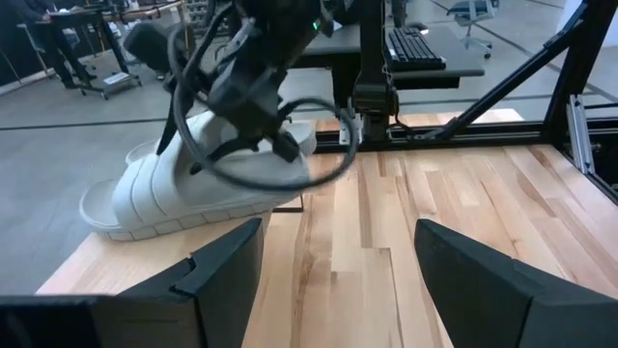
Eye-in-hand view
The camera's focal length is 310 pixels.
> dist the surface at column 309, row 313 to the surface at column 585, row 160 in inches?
about 23.1 in
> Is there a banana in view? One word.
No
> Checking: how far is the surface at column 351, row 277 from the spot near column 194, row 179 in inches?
about 10.1 in
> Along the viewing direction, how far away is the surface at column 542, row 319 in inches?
about 2.2 in
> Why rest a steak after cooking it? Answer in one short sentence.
Resting helps the meat keep its juices when it is cut.
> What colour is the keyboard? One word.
Black
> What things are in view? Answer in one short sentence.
There is a wooden tabletop, a ribbed white object, a black robot arm with a looping cable, gripper fingers, a keyboard, a desk and an office chair.
